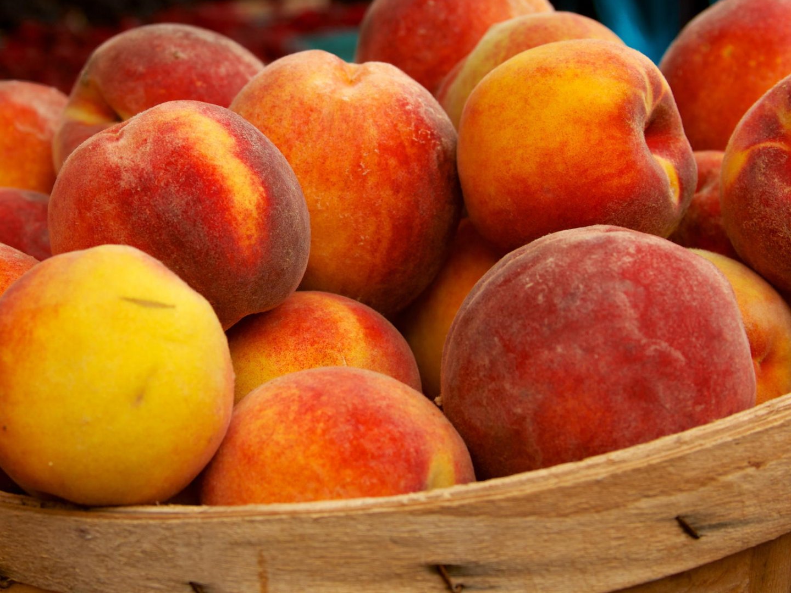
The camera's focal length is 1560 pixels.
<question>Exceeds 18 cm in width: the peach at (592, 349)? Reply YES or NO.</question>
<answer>NO</answer>
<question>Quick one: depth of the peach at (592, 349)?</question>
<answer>37.9 cm</answer>
